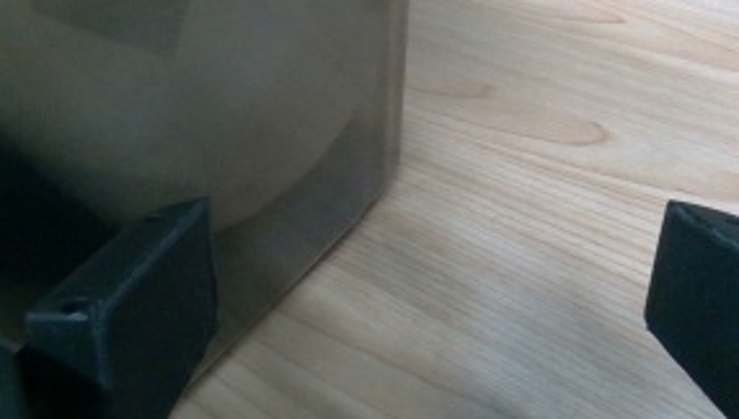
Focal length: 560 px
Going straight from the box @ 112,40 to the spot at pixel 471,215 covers 113 millimetres.
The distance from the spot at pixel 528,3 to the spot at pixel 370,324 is 154 millimetres.
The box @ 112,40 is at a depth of 74 millimetres.
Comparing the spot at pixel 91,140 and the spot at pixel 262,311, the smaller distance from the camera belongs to the spot at pixel 91,140.
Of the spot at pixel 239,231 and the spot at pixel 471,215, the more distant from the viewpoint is the spot at pixel 471,215.
